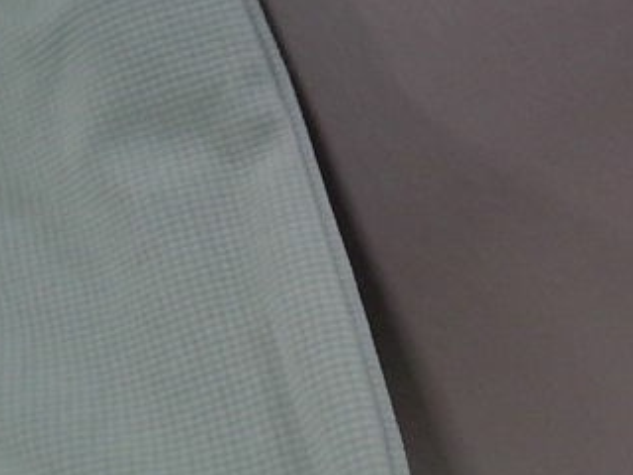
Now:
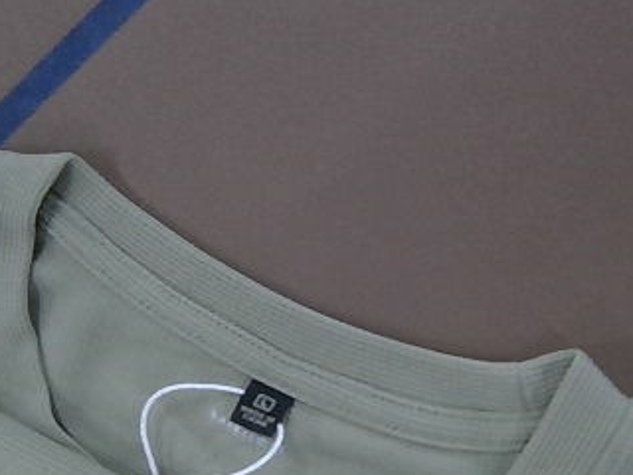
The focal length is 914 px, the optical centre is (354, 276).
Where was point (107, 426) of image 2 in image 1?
out of view
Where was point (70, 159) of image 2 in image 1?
out of view
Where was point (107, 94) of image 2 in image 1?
out of view
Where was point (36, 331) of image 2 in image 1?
out of view
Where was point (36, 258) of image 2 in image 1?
out of view
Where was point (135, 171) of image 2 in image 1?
out of view
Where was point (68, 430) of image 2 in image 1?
out of view
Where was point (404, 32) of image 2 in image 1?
out of view
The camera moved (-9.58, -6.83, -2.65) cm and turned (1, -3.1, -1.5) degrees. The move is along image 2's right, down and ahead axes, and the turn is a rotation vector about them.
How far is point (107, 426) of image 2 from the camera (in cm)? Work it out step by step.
Same point in image 1: out of view, so can't triangulate
Depth ≈ 28.7 cm
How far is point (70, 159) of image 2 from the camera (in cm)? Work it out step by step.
Same point in image 1: out of view, so can't triangulate
Depth ≈ 28.3 cm
